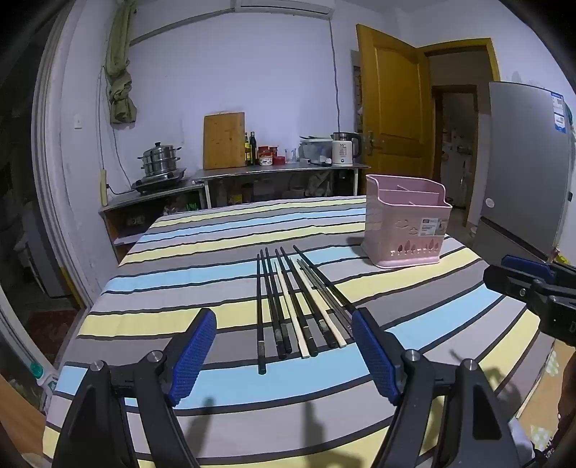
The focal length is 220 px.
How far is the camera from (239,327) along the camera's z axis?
0.816 feet

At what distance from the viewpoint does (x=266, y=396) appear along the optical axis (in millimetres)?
169

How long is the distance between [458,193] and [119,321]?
4.548 m

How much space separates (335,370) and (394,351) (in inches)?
5.68

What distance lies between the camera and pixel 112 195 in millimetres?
1158

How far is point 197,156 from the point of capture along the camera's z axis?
149.8 centimetres

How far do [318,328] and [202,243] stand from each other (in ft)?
1.048

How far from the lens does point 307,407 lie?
0.158 meters

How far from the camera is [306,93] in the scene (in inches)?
57.68

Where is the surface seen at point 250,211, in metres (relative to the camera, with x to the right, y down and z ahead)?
(-0.099, -0.116, 0.623)

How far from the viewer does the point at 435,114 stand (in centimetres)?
228.1

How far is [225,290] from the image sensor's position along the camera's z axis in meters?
0.311

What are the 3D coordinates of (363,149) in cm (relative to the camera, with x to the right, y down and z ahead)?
(57.2, -74.9, 143.8)

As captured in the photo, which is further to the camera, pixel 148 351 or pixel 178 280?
pixel 178 280

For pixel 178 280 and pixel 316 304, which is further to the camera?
pixel 178 280

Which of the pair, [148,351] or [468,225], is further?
[468,225]

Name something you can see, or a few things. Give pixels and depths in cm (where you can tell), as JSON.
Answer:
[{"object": "pink divided utensil basket", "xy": [406, 227], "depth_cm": 31.3}, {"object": "counter", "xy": [278, 169], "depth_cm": 129.4}, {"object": "grey fridge", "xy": [525, 162]}, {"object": "striped tablecloth", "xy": [201, 280], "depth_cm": 33.3}]

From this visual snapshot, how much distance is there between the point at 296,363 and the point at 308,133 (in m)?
1.802
